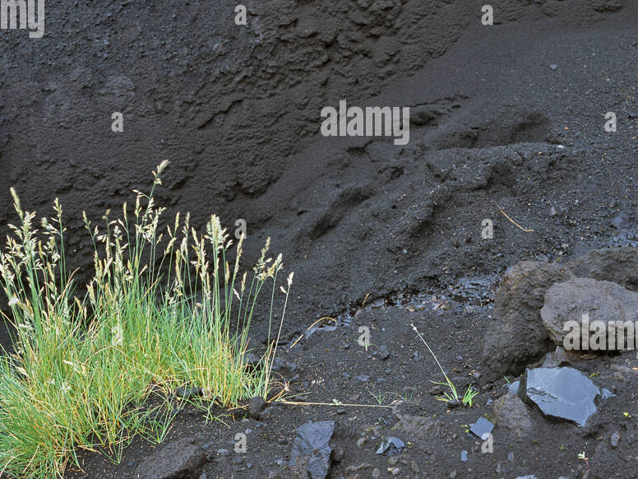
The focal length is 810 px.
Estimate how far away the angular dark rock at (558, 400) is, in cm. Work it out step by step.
Edge pixels: (526, 392), (599, 392)
True size ≈ 26.4 cm
Size in pixels = 599 - 526 = 73 px
Depth = focal length · true size / size in pixels = 810 · 26.4 / 73 = 292.9 cm
